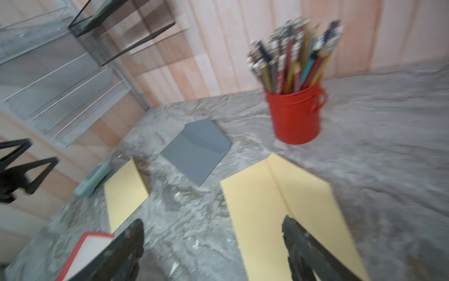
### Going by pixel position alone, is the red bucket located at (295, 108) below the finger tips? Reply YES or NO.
NO.

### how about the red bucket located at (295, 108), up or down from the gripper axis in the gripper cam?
Up.

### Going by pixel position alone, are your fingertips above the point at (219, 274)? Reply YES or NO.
YES.

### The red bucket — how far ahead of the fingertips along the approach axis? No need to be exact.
0.20m.

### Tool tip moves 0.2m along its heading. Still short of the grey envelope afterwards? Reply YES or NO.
YES.

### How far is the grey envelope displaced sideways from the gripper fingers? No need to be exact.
Left by 0.05m.

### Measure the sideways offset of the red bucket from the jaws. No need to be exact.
Right by 0.13m.

